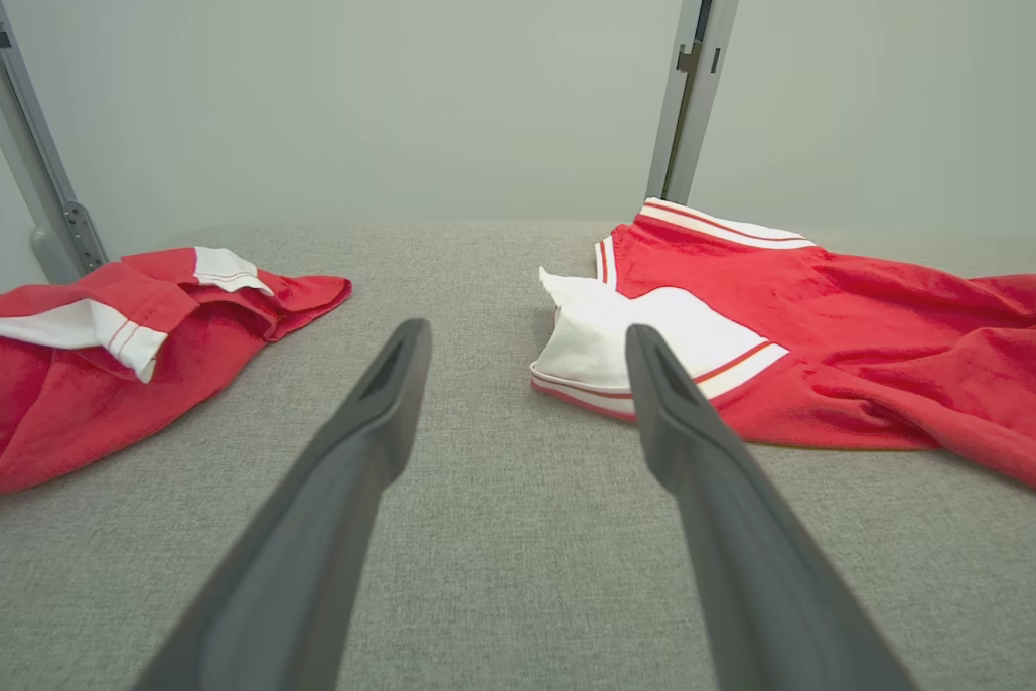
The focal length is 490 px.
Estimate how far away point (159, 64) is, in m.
0.700
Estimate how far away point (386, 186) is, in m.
0.830
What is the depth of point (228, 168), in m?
0.790
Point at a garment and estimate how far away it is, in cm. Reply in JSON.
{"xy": [39, 375], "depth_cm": 21.6}
